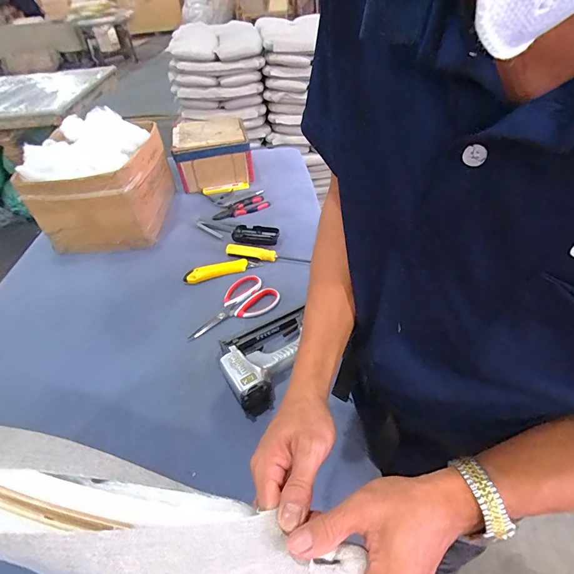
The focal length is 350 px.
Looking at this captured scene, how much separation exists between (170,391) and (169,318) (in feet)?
0.524

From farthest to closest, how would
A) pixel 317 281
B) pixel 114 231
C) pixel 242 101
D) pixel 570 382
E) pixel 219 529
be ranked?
pixel 242 101 > pixel 114 231 > pixel 317 281 > pixel 219 529 > pixel 570 382

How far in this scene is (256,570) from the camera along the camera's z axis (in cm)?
23.4

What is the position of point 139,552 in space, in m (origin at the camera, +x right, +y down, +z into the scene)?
(-0.096, 0.172, 0.227)

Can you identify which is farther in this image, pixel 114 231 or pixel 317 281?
pixel 114 231

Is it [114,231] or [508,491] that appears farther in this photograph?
[114,231]

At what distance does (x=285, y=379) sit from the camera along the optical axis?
563 mm

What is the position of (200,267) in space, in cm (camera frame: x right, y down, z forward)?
(-18.8, -4.3, 76.0)

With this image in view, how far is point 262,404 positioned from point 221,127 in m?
0.854

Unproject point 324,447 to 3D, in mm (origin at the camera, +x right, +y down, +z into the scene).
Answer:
(32, 134, 292)

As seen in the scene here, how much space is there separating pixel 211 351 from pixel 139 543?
0.394 meters

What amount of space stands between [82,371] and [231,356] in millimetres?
269

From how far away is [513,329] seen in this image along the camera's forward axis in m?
0.219

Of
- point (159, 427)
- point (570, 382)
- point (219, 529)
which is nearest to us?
point (570, 382)

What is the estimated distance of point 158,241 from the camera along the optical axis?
858mm

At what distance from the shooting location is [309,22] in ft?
6.394

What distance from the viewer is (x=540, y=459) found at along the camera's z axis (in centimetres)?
25.4

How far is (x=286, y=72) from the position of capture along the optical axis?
163.4cm

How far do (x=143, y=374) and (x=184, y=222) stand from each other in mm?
456

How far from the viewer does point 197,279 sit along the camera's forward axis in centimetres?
74.3

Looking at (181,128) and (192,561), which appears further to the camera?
(181,128)

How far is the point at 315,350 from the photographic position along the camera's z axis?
1.150ft

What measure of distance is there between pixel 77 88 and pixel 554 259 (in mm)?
2641
